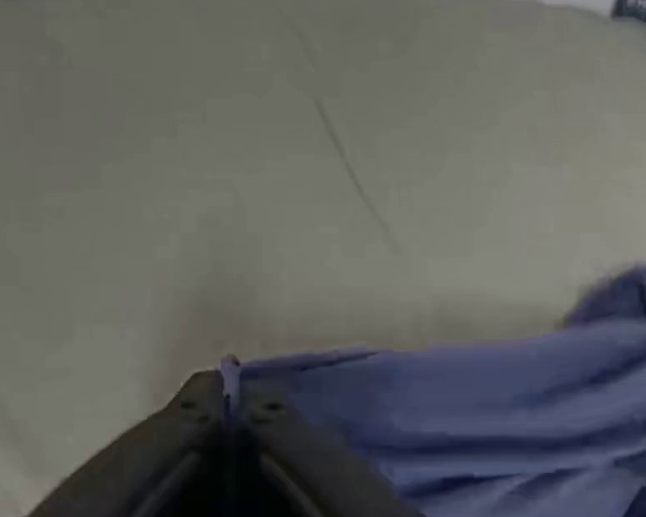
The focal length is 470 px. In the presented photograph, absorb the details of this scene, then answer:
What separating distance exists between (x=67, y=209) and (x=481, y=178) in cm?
42.4

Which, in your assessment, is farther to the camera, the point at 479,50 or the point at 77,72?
the point at 479,50

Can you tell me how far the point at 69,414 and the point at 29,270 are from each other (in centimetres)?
13.7

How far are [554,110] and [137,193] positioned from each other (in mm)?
564

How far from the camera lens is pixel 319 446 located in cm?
8.8

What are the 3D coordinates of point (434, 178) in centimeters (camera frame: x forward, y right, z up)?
(48.4, 11.8, 8.1)

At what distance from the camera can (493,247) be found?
439 millimetres

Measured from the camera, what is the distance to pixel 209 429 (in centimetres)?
9.0

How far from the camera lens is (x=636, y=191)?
52.9cm

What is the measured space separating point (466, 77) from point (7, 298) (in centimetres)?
62.5

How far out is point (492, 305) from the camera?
40.1 cm

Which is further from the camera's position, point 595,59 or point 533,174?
point 595,59

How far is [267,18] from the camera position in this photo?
671 millimetres

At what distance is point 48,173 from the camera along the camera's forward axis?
412mm

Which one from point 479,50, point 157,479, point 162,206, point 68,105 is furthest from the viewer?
point 479,50

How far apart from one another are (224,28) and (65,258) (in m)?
0.444

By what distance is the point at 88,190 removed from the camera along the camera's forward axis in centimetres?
40.9

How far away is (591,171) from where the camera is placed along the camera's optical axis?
21.18 inches

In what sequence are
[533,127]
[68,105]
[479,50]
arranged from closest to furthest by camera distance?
[68,105], [533,127], [479,50]

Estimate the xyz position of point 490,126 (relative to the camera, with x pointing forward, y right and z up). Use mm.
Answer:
(560, 214, 157)

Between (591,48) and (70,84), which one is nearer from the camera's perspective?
(70,84)

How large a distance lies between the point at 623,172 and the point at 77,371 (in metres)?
0.651

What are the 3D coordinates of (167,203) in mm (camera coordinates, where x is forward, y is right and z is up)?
(414, -141, 48)
